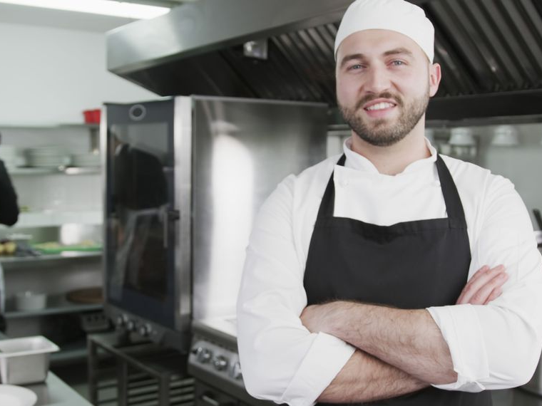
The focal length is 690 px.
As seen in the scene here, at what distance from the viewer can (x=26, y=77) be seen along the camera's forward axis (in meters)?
6.34

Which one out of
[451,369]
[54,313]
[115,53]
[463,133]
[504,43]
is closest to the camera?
[451,369]

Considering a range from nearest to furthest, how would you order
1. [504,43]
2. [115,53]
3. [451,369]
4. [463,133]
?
[451,369], [504,43], [463,133], [115,53]

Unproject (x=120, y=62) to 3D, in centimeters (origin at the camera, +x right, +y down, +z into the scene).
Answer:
(-80, -75, 368)

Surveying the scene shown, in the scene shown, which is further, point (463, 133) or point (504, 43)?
point (463, 133)

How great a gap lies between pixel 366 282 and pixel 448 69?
4.19ft

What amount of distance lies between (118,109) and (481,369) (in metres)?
2.52

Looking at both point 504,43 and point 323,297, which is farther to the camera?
point 504,43

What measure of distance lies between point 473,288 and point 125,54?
260 centimetres

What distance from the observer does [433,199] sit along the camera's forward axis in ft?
5.53

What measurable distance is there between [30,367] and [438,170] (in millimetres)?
1366

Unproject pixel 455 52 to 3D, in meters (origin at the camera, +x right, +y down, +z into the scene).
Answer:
(0.67, -0.55, 2.53)

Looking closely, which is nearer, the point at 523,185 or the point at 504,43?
the point at 504,43

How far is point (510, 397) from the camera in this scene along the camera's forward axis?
7.34 feet

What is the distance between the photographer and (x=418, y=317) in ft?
4.82

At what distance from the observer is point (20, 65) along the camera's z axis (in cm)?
631

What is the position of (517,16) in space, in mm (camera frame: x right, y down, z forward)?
(775, -589, 2211)

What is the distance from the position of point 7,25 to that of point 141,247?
385 centimetres

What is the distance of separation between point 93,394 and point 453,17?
2.74 meters

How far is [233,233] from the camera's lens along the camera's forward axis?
313cm

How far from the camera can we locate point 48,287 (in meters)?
5.98

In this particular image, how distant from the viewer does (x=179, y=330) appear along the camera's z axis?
305 centimetres

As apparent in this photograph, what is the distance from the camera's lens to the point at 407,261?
163 cm
